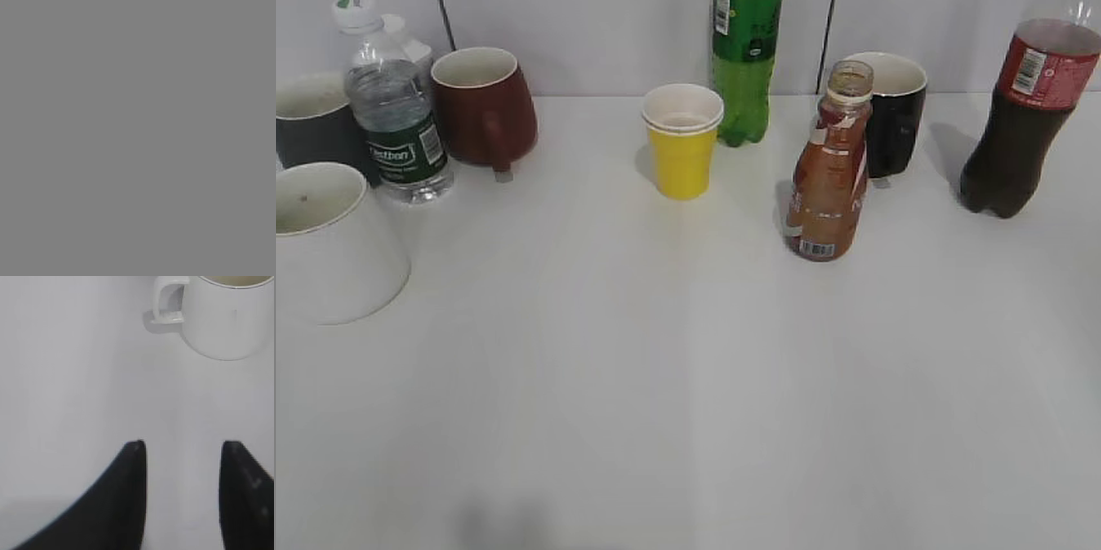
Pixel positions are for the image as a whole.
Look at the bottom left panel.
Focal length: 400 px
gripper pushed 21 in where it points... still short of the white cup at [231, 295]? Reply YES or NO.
NO

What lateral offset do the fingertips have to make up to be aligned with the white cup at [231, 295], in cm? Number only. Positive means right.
4.4

